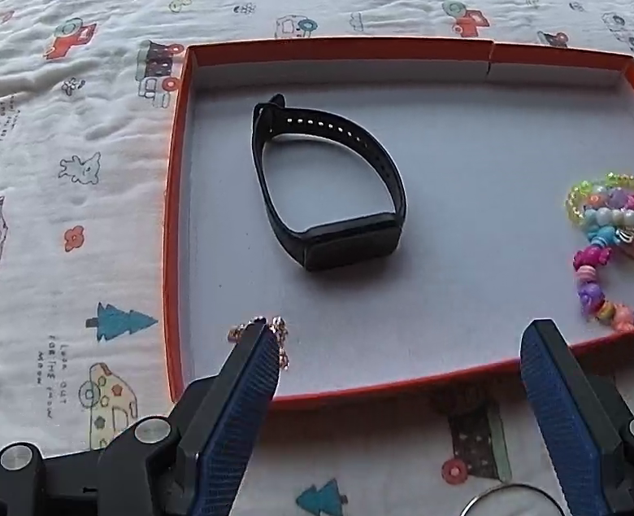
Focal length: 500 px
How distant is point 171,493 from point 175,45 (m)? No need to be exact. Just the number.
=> 0.29
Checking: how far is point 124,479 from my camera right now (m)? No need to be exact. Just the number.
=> 0.07
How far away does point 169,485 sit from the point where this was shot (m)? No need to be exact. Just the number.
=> 0.07
